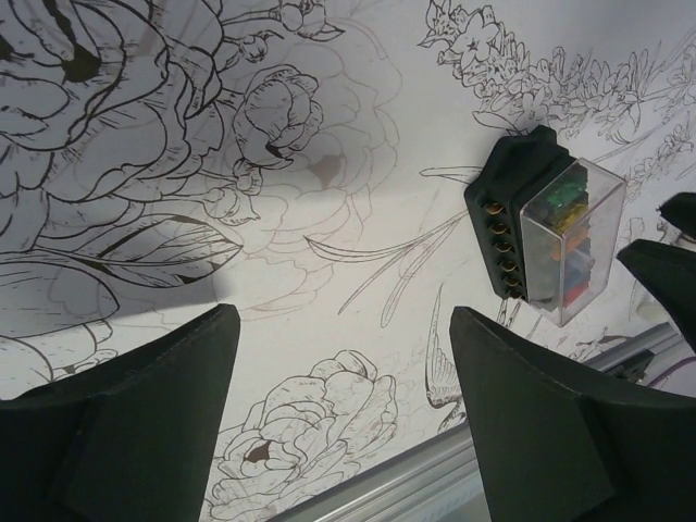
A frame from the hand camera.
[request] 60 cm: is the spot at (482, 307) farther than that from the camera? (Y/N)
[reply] N
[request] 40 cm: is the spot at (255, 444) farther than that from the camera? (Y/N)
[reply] N
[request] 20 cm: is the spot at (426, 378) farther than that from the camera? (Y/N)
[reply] Y
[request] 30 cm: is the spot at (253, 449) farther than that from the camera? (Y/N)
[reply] N
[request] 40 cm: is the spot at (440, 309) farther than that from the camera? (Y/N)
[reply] N
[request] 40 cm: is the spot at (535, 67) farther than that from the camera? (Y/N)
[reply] N
